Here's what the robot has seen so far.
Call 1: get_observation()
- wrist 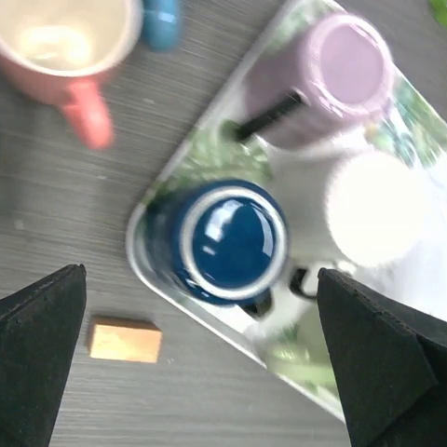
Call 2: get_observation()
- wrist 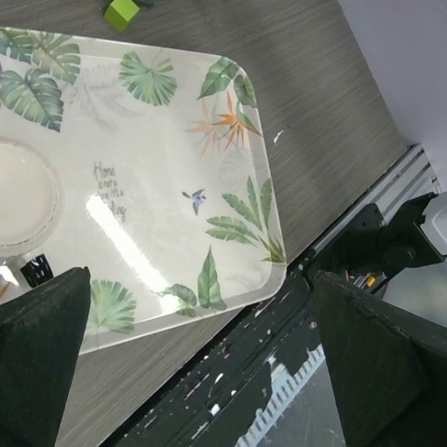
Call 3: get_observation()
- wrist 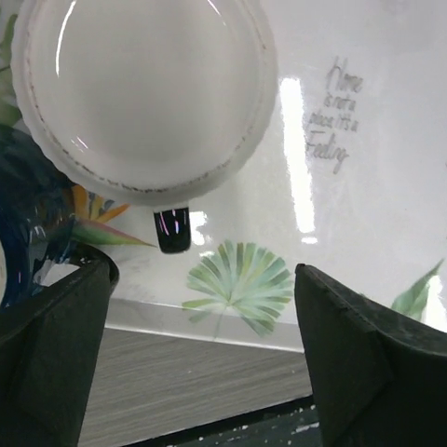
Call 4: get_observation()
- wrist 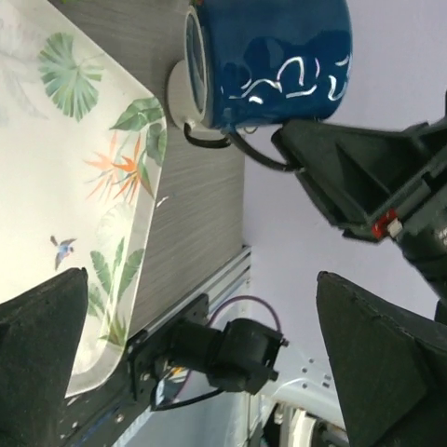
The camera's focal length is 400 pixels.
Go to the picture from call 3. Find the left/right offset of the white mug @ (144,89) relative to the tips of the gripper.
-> 0.017 metres to the left
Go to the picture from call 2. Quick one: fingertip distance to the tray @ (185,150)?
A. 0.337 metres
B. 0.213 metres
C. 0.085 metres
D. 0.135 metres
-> A
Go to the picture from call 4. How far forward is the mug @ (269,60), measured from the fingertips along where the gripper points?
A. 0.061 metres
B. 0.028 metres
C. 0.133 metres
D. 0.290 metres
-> C
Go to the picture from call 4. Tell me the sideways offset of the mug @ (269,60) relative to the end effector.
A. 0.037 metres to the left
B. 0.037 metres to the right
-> B
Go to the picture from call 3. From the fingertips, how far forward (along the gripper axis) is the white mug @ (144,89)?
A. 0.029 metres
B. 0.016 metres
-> A
